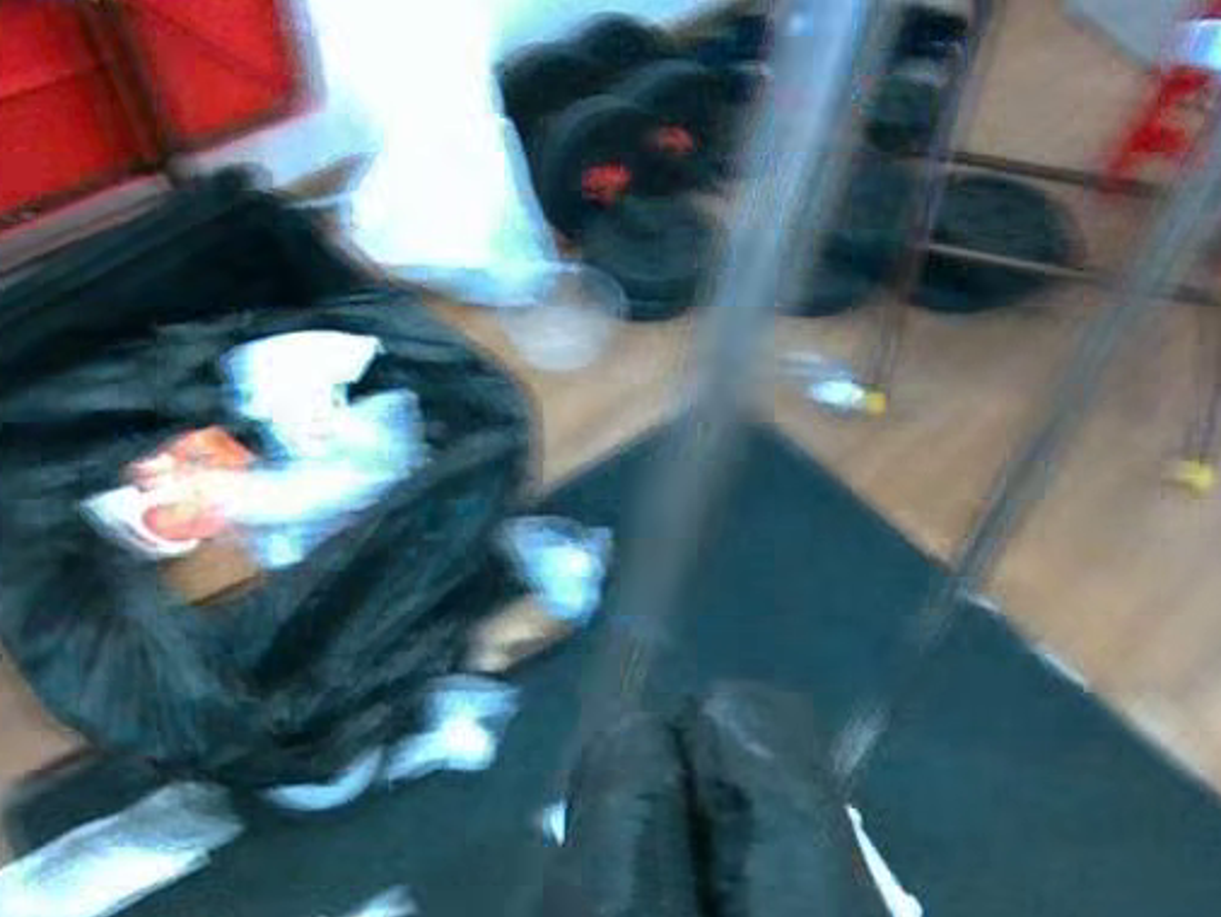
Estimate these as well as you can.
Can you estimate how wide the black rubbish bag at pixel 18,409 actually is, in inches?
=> I'd put it at 18.7 in.
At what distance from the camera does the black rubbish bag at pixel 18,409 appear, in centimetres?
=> Maybe 89.0 cm.
